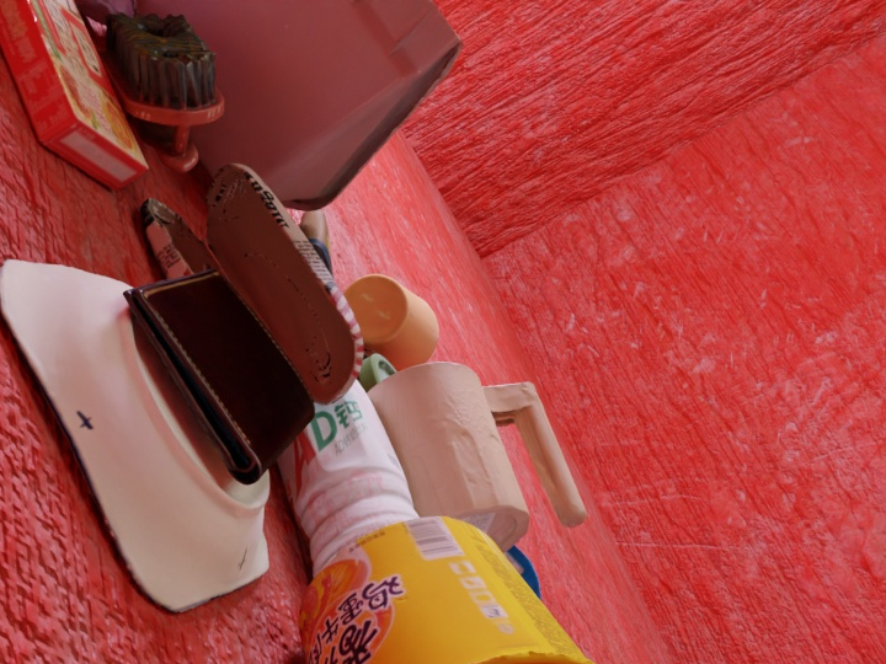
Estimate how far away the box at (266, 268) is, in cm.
64.3
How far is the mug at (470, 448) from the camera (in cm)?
69.8
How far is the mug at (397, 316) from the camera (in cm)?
97.8
